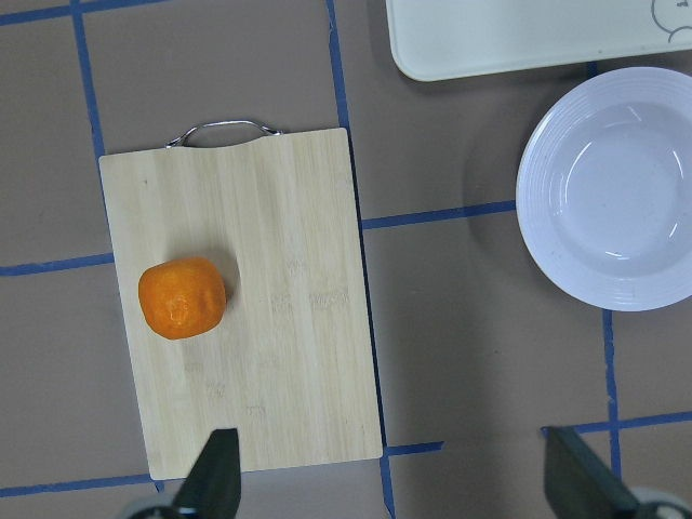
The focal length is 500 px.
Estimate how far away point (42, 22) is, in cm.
47.4
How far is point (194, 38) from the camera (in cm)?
47.4
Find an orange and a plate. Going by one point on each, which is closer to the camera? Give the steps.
Orange: pixel (181, 291), depth ≈ 43.2 cm
Plate: pixel (603, 183), depth ≈ 48.3 cm
Comparison: 43.2 < 48.3
Closer: orange
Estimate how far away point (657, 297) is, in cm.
47.5
